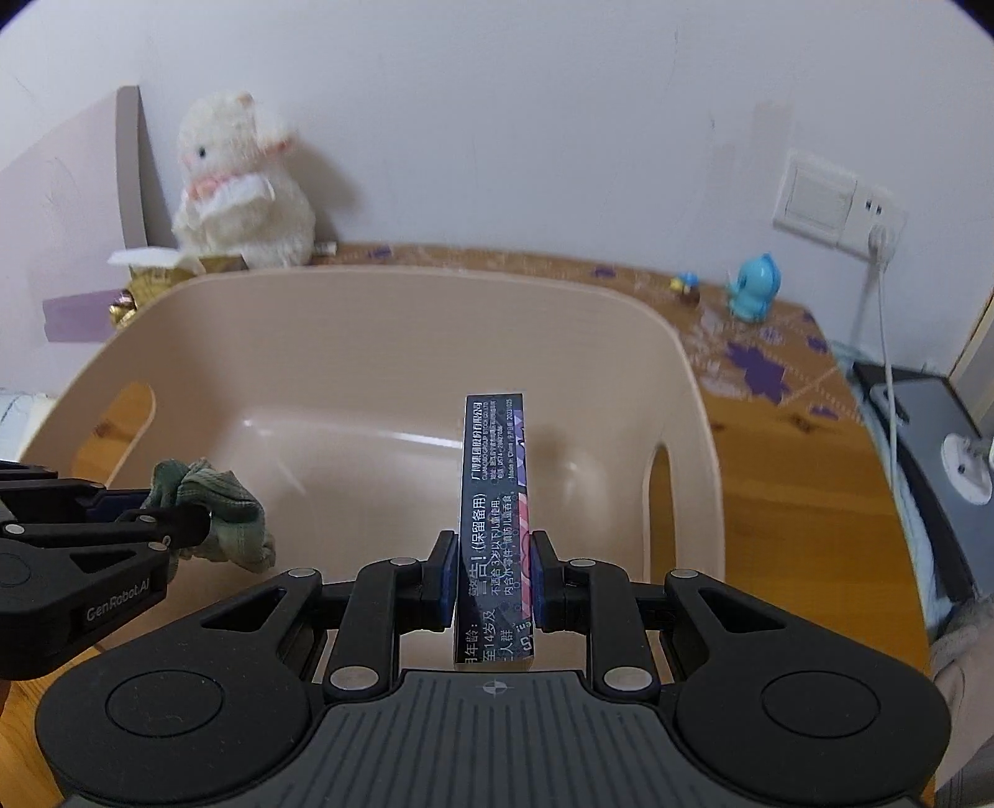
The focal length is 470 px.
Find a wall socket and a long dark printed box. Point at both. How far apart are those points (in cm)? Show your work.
Wall socket: pixel (833, 206), depth ~ 35.3 cm
Long dark printed box: pixel (497, 497), depth ~ 14.3 cm
Difference in the image plane ~ 45.3 cm
Depth difference = 35.3 - 14.3 = 21.0 cm
Total distance = sqrt(difference in the image plane**2 + depth difference**2) = sqrt(45.3**2 + 21.0**2) = 49.9 cm
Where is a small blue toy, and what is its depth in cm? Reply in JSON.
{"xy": [754, 291], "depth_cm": 39.0}
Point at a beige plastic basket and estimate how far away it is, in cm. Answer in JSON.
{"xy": [386, 310], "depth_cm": 23.8}
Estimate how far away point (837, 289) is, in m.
0.423
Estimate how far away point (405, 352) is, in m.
0.255
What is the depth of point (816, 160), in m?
0.327
